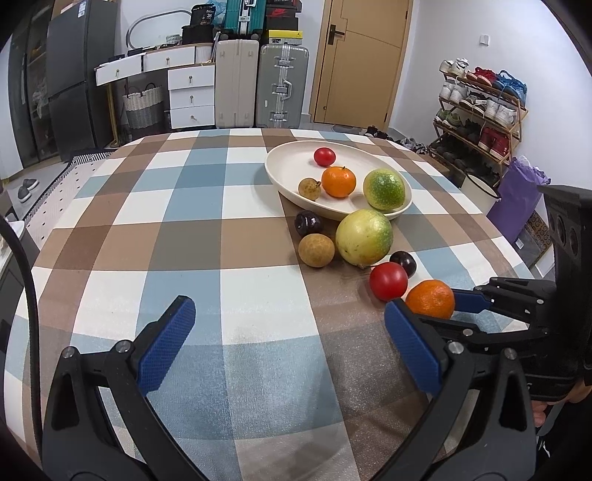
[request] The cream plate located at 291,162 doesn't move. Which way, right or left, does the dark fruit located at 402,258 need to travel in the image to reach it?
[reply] Left
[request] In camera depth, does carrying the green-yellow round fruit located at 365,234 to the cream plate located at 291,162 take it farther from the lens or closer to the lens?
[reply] Farther
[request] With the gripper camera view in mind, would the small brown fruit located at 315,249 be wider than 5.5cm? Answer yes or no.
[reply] No
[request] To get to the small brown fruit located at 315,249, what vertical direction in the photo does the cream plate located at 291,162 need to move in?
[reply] Down
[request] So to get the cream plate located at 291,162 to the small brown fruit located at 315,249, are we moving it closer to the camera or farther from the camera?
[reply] Closer
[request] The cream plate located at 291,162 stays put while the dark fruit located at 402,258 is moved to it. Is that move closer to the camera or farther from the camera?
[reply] Farther
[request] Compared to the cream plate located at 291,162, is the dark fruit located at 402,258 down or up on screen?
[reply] Down
